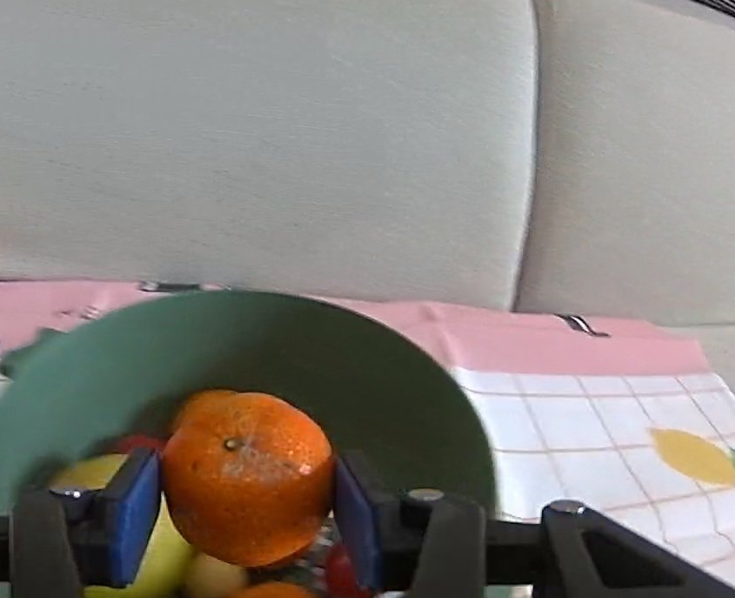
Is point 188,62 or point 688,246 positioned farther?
point 688,246

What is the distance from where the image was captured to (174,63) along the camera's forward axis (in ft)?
1.469

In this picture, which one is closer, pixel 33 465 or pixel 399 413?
pixel 33 465

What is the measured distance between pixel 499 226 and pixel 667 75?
222mm

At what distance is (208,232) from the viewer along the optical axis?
479 millimetres

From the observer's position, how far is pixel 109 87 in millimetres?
441

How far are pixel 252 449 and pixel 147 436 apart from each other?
205mm

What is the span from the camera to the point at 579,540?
0.084 meters

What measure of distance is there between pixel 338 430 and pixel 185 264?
22.0 cm

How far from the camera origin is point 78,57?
432 millimetres

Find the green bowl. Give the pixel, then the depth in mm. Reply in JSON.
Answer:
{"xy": [260, 341], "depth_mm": 315}

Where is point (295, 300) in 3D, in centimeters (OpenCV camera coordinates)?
(-3.4, 0.1, 30.6)

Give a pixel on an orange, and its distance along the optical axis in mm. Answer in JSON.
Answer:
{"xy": [249, 475], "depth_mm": 123}

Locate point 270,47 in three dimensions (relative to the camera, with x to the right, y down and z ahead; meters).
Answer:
(-0.067, -0.187, 0.460)

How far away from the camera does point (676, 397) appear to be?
0.427 meters

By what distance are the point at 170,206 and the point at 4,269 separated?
0.468 ft

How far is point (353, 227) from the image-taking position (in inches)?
19.70

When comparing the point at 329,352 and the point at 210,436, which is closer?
the point at 210,436

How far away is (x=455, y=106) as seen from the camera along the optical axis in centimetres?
49.7
